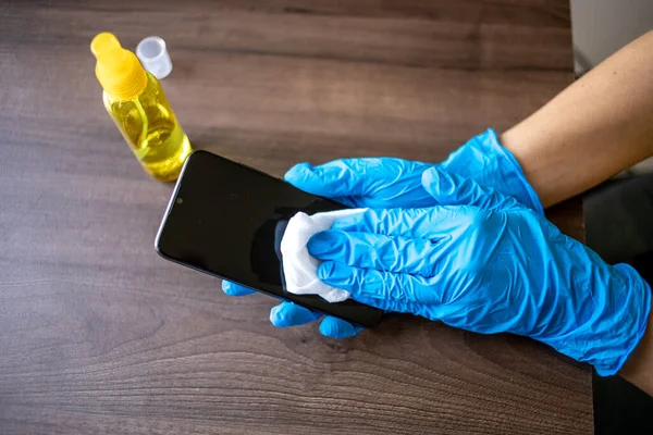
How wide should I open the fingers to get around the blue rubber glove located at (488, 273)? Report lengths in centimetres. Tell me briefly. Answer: roughly 8.8 cm
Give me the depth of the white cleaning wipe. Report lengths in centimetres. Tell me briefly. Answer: About 55.7 cm from the camera.
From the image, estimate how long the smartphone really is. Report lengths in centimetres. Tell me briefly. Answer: Around 15.4 cm long.
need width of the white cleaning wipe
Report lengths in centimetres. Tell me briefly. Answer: I'd estimate 5.0 cm.
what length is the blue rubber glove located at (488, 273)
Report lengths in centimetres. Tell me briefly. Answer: Somewhere around 22.0 cm.
